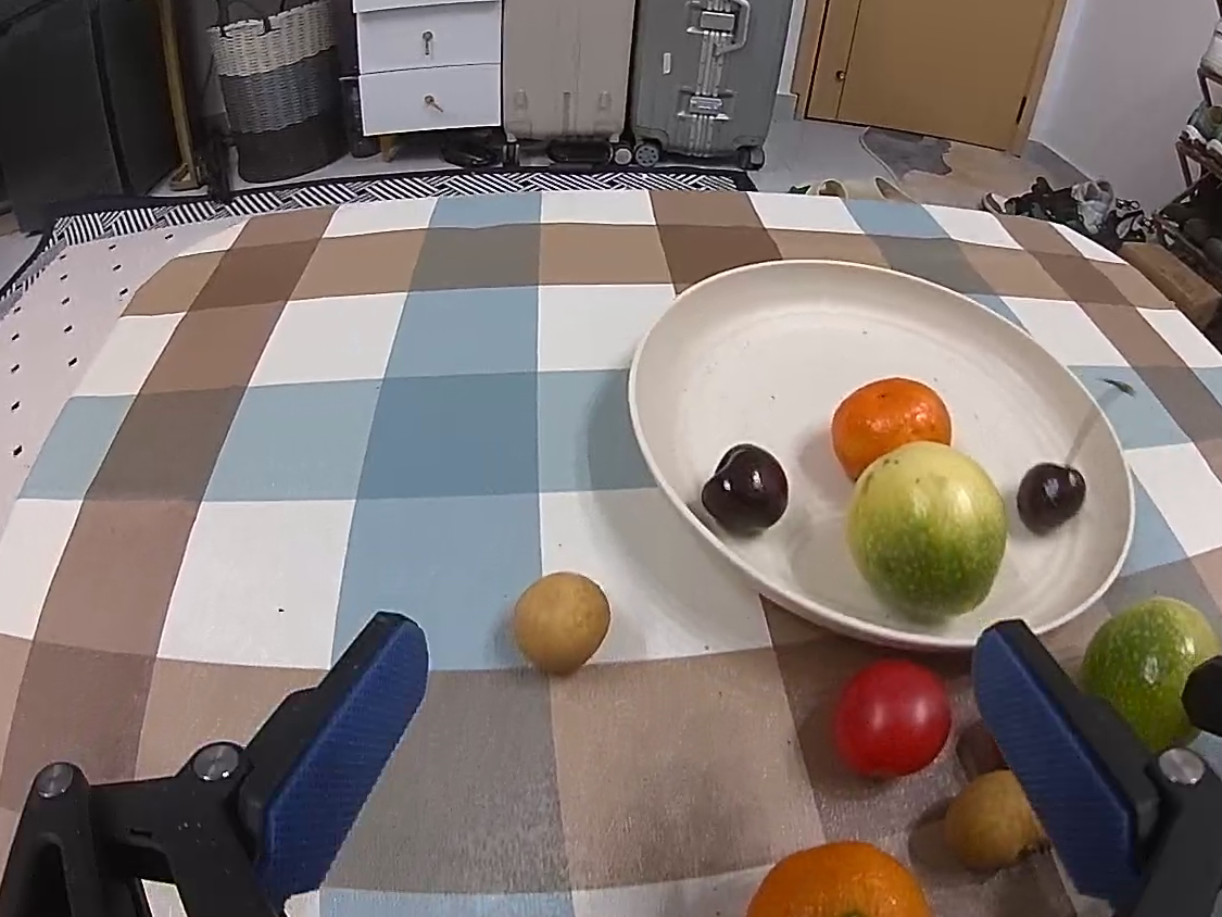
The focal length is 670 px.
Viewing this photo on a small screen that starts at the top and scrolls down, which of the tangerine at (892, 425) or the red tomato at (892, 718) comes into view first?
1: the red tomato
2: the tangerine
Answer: 2
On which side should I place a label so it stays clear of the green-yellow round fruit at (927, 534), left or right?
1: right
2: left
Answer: 2
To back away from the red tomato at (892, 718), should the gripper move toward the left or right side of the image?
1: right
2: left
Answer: 2
